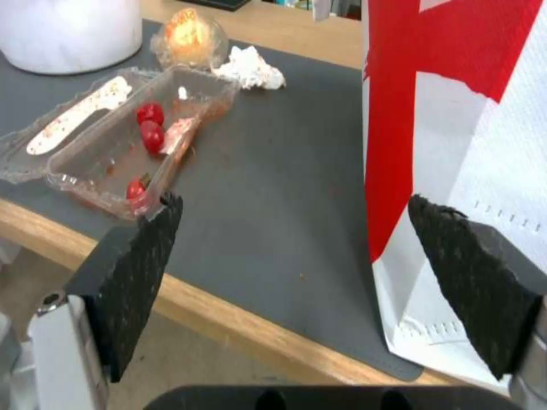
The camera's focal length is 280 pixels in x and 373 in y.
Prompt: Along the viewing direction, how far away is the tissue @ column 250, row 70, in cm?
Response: 38.9 centimeters

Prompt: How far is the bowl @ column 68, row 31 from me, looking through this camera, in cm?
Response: 35.9 centimeters

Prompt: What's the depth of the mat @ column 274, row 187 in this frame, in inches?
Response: 10.9 inches

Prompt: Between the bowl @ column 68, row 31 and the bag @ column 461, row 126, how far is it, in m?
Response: 0.450 meters

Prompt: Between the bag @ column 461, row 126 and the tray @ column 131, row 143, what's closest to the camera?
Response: the bag

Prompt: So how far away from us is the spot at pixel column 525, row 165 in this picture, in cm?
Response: 12.2 centimeters

